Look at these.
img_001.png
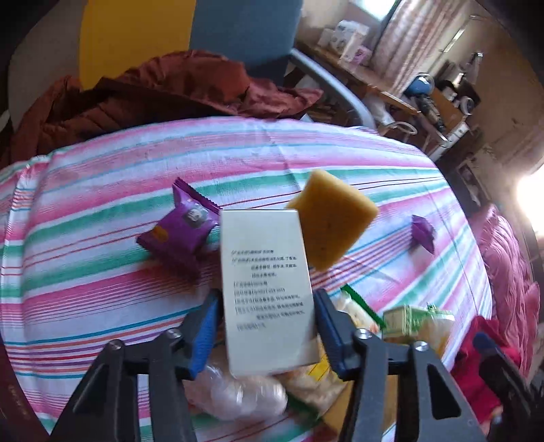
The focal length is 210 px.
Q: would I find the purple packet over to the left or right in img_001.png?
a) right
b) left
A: b
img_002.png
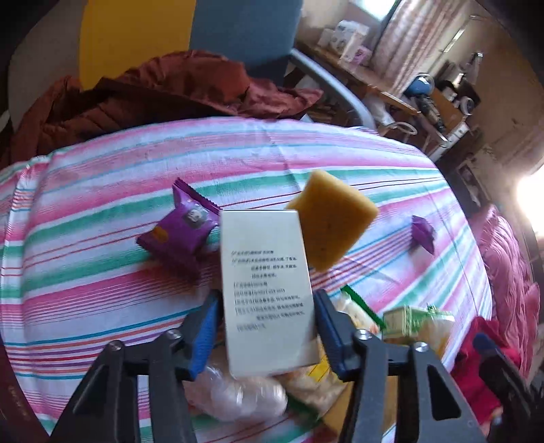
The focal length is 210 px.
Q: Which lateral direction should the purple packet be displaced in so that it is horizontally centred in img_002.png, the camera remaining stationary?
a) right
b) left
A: a
